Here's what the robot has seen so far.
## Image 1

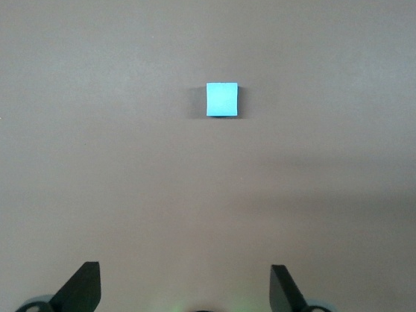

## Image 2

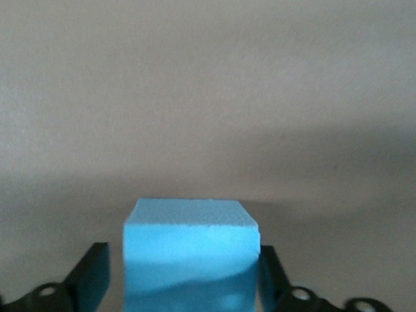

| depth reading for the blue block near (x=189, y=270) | 13.7 centimeters |
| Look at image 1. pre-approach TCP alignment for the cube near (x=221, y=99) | Right: 4.4 centimeters, up: 16.5 centimeters |
